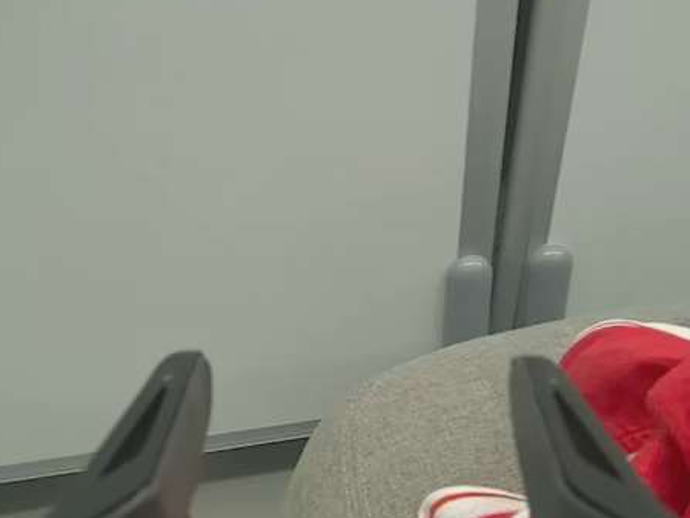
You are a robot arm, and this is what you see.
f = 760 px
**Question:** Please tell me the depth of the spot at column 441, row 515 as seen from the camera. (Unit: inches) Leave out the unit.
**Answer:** 9.0

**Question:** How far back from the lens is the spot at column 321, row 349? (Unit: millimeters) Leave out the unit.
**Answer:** 646

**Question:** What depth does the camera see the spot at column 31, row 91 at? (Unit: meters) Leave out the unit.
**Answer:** 0.492

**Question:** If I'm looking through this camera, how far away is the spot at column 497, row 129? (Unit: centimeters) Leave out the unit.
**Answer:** 58.1

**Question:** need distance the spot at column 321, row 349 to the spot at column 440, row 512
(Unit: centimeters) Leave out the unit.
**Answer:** 42.0

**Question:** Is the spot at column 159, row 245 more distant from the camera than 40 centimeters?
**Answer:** Yes.

